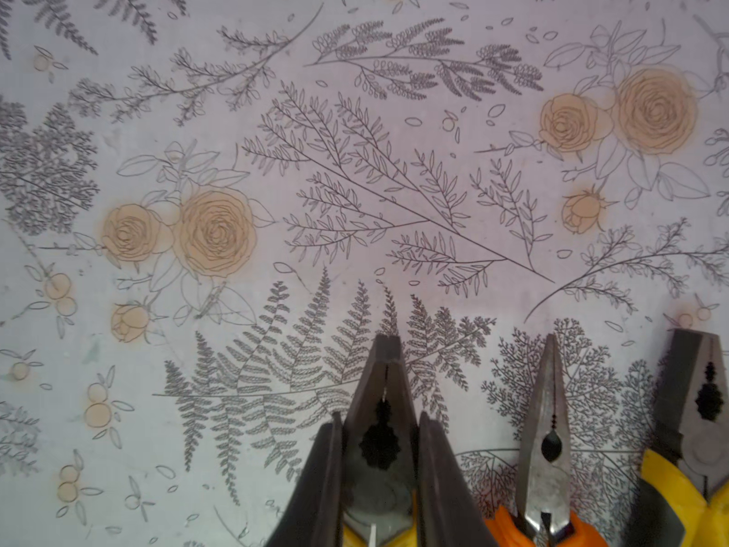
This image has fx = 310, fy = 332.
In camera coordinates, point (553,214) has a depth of 13.9 cm.
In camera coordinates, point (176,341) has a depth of 14.9 cm.
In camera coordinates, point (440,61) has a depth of 14.2 cm.
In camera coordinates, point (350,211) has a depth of 14.5 cm.
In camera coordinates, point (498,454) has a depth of 14.2 cm.
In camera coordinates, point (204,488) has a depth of 14.8 cm.
